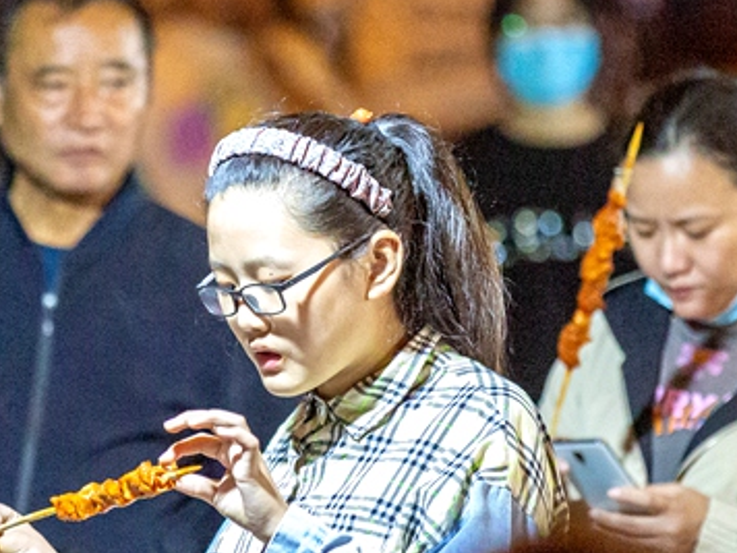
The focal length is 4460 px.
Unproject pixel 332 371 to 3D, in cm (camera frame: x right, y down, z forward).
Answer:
(-4, 11, 501)

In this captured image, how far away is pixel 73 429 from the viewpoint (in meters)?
7.58

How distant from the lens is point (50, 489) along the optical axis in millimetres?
7539

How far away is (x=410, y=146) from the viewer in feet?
17.2

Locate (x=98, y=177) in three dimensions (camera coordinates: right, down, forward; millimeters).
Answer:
(-481, -177, 7924)

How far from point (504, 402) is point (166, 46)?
7083 mm

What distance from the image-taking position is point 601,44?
29.9ft

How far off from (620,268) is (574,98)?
93 cm

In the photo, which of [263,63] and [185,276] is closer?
[185,276]

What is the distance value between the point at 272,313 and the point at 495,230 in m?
3.59

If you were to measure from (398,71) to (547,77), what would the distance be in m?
2.78

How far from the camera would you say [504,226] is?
8.70 meters

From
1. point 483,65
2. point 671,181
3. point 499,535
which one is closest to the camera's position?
point 499,535

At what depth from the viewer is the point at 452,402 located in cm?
494

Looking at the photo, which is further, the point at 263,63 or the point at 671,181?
the point at 263,63

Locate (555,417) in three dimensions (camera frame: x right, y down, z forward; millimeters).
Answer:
(311, 233, 7401)

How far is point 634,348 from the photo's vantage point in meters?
7.45

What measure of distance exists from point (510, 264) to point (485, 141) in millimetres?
645

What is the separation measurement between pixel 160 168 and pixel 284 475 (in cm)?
623

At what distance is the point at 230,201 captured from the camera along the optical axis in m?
5.08

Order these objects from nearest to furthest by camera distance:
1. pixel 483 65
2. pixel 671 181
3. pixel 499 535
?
1. pixel 499 535
2. pixel 671 181
3. pixel 483 65

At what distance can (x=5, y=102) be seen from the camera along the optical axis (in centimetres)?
815

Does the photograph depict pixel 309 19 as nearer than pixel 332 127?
No
